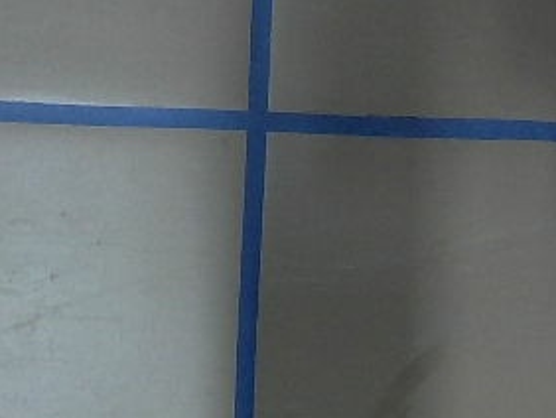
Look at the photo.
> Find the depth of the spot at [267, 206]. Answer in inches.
18 inches
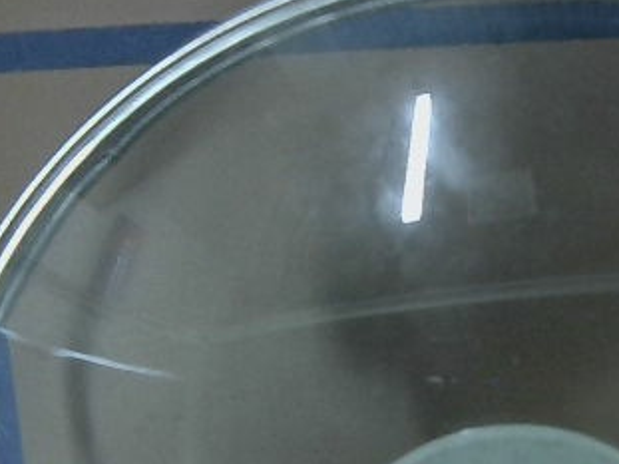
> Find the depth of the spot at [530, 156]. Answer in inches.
9 inches
